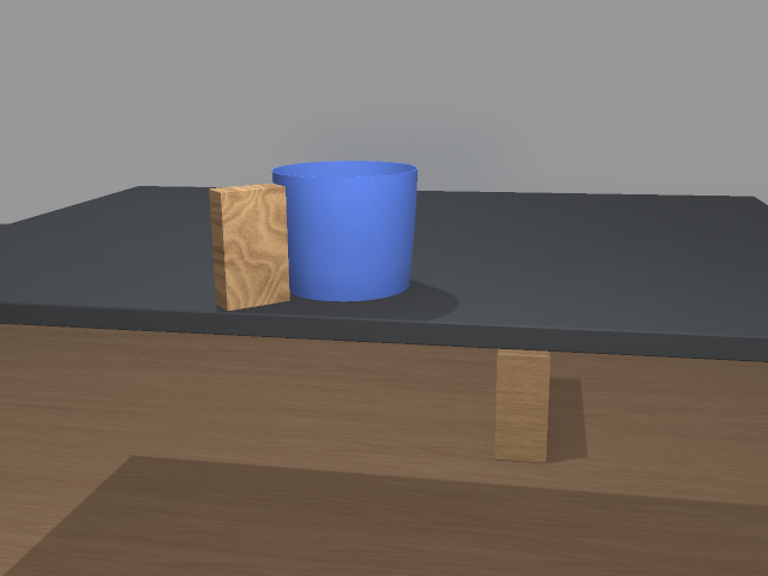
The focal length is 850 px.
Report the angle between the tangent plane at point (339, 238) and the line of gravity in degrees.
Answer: 4
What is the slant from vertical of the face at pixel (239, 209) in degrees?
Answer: 0
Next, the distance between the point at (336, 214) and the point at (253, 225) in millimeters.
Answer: 102
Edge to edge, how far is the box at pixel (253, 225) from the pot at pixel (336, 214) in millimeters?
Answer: 7
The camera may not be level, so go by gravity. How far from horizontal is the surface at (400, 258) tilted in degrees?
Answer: 84
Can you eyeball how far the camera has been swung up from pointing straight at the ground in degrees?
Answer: 75
